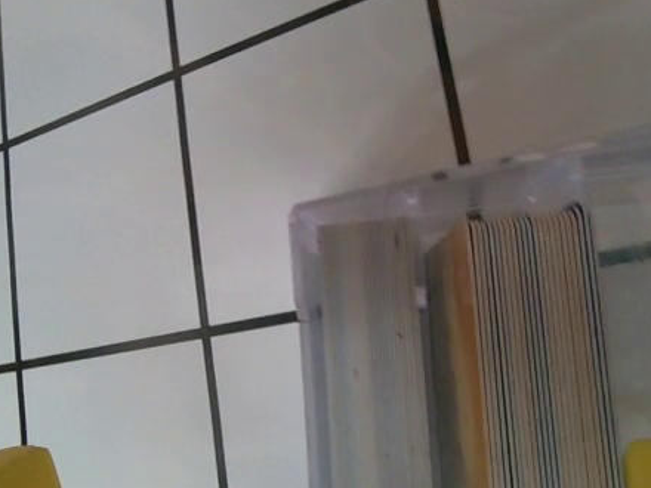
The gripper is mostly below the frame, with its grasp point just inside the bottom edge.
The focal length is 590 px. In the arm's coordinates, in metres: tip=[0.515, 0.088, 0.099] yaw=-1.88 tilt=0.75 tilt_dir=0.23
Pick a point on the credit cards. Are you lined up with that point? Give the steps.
Credit cards: at (531, 401)
Going straight down, the gripper lands at: (388, 451)
Error right in the image ≈ 0.027 m
Error up in the image ≈ 0.011 m
Image right, in the arm's axes = (cos(yaw), sin(yaw)) = (cos(-1.88), sin(-1.88)) = (-0.304, -0.953)
Image up, in the arm's axes = (-sin(yaw), cos(yaw)) = (0.953, -0.304)
Move = error right × image right + error up × image up = 0.027 × (-0.304, -0.953) + 0.011 × (0.953, -0.304) = (0.002, -0.029) m
New position = tip + move = (0.515, 0.088) + (0.002, -0.029) = (0.517, 0.059) m
Length of the move = √(0.002² + (-0.029)²) = 0.029 m
Lined up (within 0.02 m)? 0.029 ≥ 0.02, so no
